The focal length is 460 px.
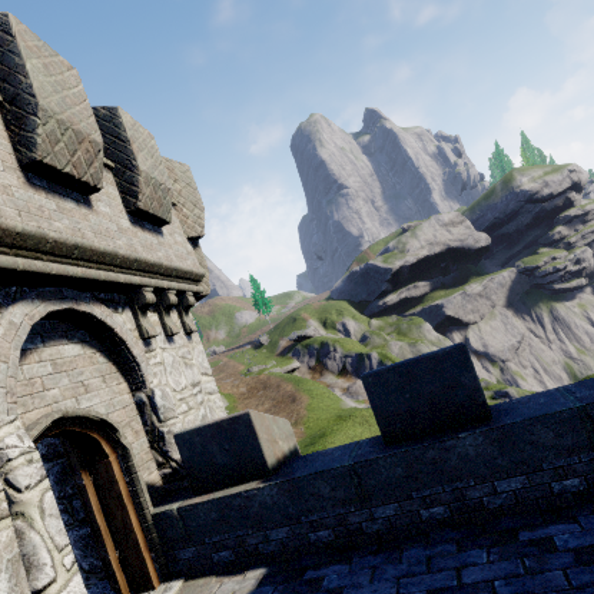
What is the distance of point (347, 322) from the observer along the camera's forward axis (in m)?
71.8

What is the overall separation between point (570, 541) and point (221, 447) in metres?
4.34

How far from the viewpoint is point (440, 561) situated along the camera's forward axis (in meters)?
4.74

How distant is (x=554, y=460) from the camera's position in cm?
498

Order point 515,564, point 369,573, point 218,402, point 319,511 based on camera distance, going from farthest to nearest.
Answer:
point 218,402, point 319,511, point 369,573, point 515,564

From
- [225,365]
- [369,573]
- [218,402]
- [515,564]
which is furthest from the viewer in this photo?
[225,365]

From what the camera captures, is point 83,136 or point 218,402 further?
point 218,402

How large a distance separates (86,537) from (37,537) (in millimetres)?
3918

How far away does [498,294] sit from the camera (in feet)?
247

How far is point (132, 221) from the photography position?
8.11 meters

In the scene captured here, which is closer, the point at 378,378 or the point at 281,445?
the point at 378,378

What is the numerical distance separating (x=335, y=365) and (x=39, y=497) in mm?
54060

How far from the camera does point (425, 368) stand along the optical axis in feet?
18.5

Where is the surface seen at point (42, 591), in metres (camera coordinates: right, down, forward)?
(-2.32, 2.69, 4.03)

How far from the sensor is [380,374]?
5.80 metres

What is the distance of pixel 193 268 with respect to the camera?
34.3 feet

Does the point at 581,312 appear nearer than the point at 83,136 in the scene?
No

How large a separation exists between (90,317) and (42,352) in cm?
88

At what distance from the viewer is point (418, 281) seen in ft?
255

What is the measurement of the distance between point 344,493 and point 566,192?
87.5m

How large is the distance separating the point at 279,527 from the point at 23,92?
6.25m

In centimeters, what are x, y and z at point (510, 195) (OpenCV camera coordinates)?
(3622, -1701, 7879)

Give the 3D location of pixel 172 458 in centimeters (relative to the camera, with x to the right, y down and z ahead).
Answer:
(-202, 264, 729)
